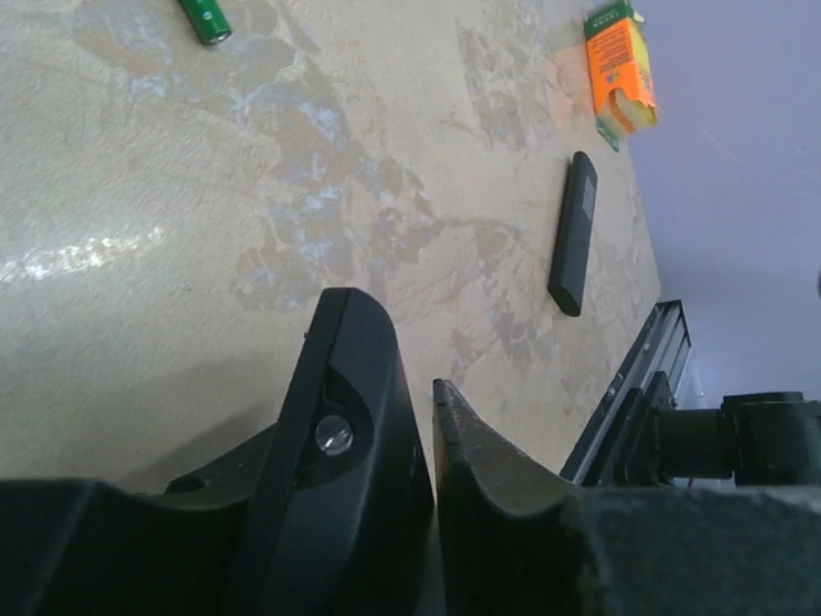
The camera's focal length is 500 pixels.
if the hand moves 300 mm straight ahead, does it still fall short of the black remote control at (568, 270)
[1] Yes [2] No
2
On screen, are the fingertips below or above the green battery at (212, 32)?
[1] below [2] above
1
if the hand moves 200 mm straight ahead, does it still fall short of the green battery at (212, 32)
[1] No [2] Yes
1
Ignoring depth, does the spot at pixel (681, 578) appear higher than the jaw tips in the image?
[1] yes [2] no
2
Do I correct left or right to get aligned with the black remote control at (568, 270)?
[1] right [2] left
1
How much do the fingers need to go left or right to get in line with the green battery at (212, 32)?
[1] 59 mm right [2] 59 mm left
2
